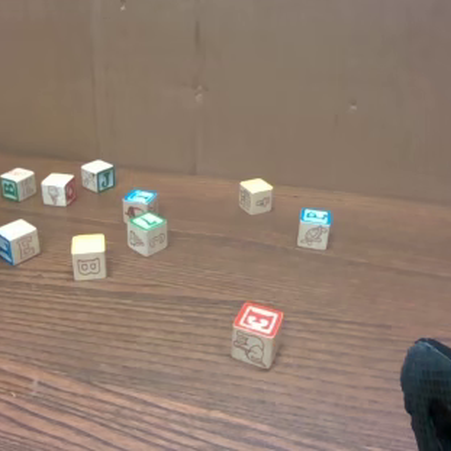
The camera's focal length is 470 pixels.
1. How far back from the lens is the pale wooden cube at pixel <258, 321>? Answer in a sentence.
I'd estimate 33.5 centimetres.
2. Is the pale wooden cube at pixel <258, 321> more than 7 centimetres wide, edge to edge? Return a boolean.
false
